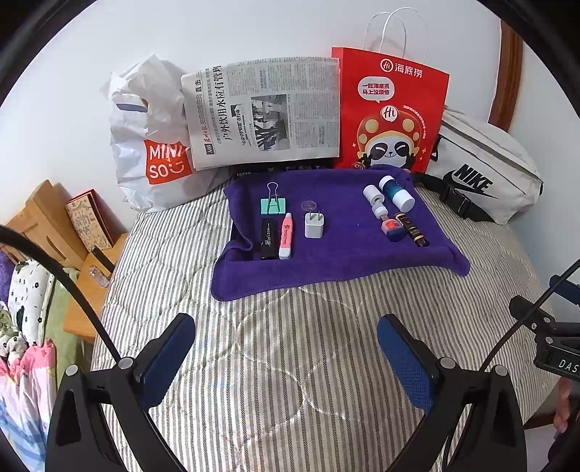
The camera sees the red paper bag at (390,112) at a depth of three hundred twenty-eight millimetres.
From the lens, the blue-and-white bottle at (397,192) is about three hundred fifty-seven millimetres away.
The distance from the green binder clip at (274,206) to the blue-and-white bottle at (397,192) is two hundred twenty-four millimetres.
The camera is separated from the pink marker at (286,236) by three hundred twenty-seven millimetres.
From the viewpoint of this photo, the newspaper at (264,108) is three hundred twenty-five millimetres away.
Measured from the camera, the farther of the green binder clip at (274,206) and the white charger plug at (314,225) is the green binder clip.
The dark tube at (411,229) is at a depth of three hundred twenty-nine millimetres.
